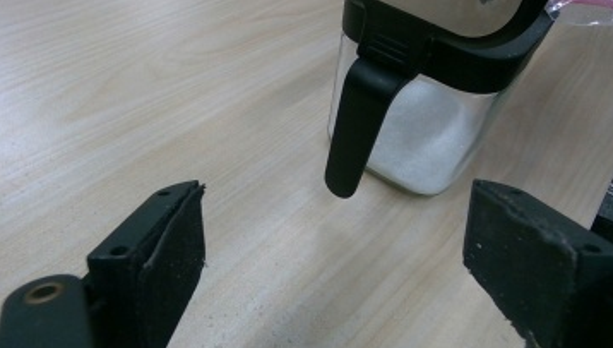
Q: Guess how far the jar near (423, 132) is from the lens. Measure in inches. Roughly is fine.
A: 6 inches
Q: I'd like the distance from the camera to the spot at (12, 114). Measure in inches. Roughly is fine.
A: 8 inches
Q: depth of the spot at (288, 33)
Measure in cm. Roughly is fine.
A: 28 centimeters
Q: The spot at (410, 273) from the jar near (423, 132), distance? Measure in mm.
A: 60 millimeters
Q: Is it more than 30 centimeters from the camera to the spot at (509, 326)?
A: no
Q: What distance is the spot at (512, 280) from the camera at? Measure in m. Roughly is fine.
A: 0.08 meters
